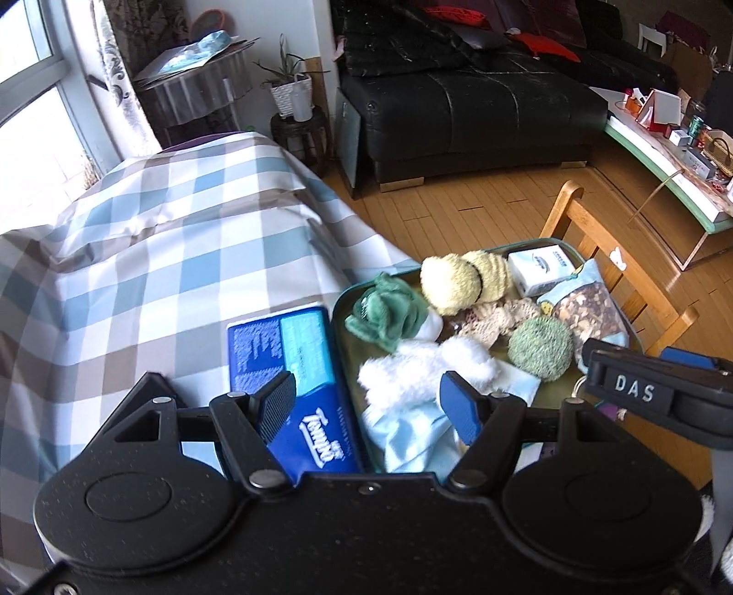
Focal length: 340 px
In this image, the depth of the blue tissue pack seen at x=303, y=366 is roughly 26.2 cm.
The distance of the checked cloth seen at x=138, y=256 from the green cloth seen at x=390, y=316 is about 40.3 cm.
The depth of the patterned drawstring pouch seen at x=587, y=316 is 27.0 cm.
